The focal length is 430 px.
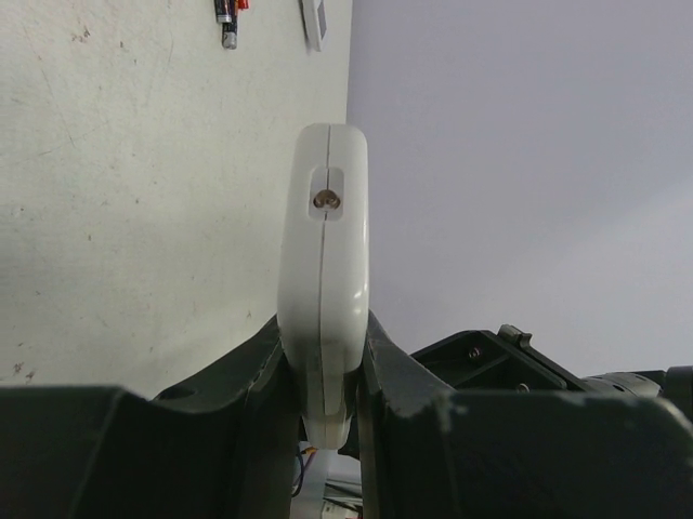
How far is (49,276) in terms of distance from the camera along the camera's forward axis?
181mm

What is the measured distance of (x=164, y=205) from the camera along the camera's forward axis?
260mm

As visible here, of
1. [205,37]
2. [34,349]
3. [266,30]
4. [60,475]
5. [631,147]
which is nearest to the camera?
[60,475]

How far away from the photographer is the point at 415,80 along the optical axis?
2.649 ft

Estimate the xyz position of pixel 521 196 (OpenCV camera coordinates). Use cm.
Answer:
(32.4, -12.5, 77.7)

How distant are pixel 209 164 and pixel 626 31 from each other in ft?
2.612

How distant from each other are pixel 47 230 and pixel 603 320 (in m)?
0.837

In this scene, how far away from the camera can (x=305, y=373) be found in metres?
0.086

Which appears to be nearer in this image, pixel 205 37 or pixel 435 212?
pixel 205 37

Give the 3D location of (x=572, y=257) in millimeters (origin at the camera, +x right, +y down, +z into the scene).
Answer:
(412, -12, 764)

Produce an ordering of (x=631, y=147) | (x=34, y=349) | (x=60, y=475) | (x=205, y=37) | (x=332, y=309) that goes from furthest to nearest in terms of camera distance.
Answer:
1. (x=631, y=147)
2. (x=205, y=37)
3. (x=34, y=349)
4. (x=332, y=309)
5. (x=60, y=475)

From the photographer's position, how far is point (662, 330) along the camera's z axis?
741 millimetres

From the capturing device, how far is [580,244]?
0.760 m

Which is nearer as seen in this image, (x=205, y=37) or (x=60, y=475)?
(x=60, y=475)

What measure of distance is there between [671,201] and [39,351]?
900mm

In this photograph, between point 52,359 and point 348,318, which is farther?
point 52,359

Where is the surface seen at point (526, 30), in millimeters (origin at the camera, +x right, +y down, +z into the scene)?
(331, -425, 765)

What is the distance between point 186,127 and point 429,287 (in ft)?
2.016

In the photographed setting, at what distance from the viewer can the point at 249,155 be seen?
380 millimetres

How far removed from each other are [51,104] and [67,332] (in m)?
0.100

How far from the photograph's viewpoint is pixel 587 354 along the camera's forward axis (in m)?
0.767

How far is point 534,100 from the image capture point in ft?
2.514

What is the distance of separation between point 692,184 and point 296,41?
0.705 metres
